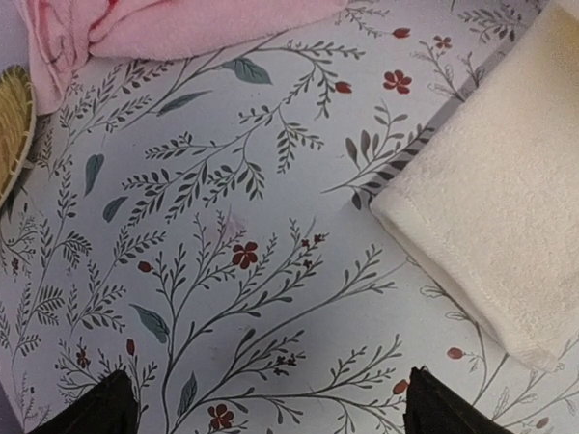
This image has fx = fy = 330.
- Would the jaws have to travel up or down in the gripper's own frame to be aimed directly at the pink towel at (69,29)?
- up
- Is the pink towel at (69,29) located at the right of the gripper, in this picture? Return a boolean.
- false
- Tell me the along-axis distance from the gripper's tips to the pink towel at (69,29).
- about 7.2 in
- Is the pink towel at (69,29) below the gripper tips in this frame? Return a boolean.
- false
